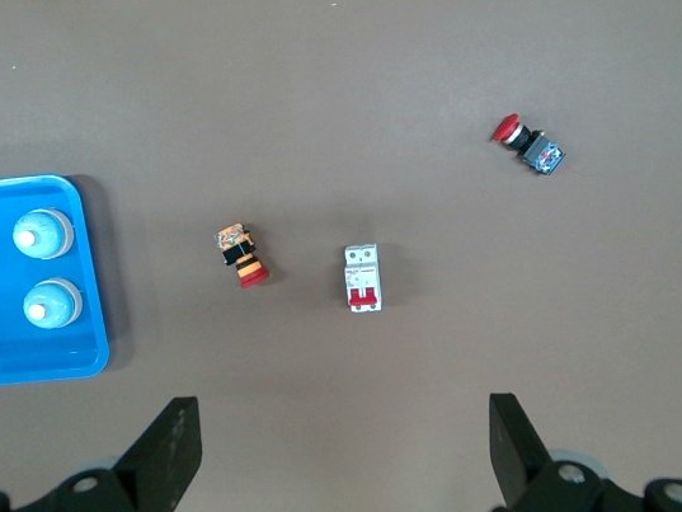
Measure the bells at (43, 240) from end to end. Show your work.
Physical span ≈ 6.3 cm
Edges: (43, 208), (43, 259)
Apparent span = 259 - 208 = 51 px
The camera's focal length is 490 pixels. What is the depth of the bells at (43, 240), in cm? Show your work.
Distance from the camera = focal length * physical span / apparent span = 490 * 6.3 / 51 = 60.5 cm
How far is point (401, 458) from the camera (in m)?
0.664
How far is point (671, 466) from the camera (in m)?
0.650
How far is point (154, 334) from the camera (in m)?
0.651
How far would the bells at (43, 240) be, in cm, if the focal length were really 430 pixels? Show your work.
Distance from the camera = focal length * physical span / apparent span = 430 * 6.3 / 51 = 53.1 cm
